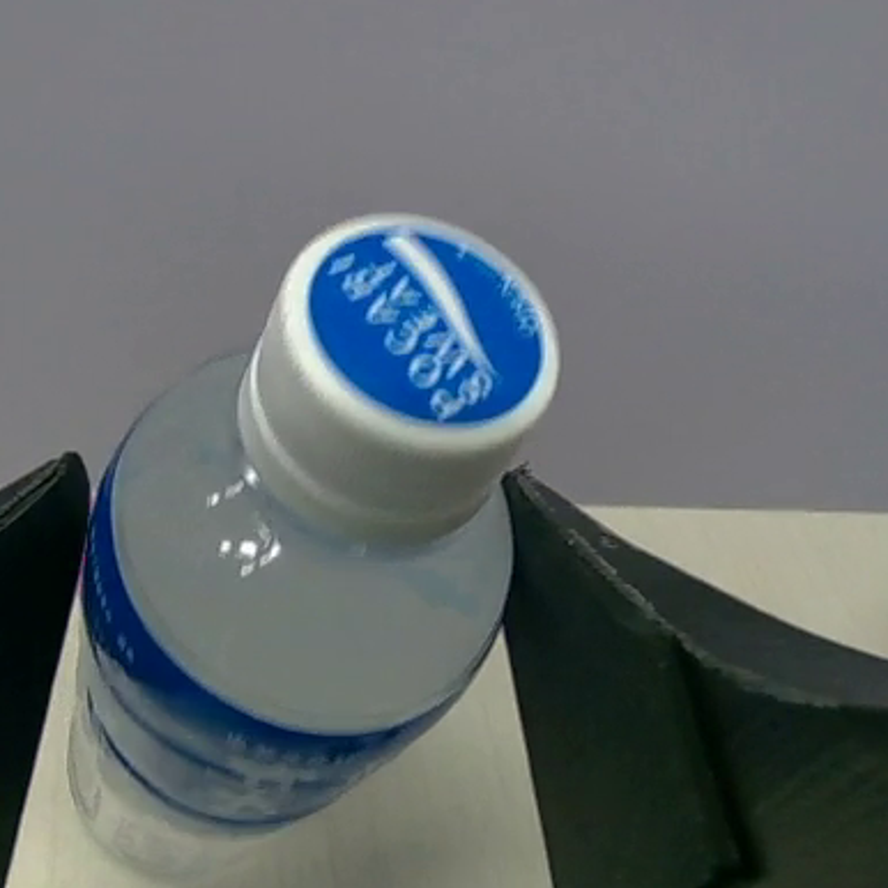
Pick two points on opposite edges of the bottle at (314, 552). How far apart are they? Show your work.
Actual size: about 5.9 cm
Endpoints: (95, 502), (505, 596)
Apparent size = sqrt((505 - 95)^2 + (596 - 502)^2) = 421 px
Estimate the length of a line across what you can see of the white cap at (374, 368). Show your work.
Actual size: about 3.0 cm
Endpoints: (267, 320), (523, 436)
Apparent size = sqrt((523 - 267)^2 + (436 - 320)^2) = 281 px
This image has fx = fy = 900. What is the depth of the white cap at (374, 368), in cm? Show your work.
Depth = focal length * actual size / apparent size = 900 * 3.0 / 281 = 9.6 cm
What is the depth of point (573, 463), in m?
0.548
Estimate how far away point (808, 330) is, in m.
0.485
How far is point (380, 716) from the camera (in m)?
0.116
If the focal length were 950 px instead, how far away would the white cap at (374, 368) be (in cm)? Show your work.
Depth = focal length * actual size / apparent size = 950 * 3.0 / 281 = 10.1 cm
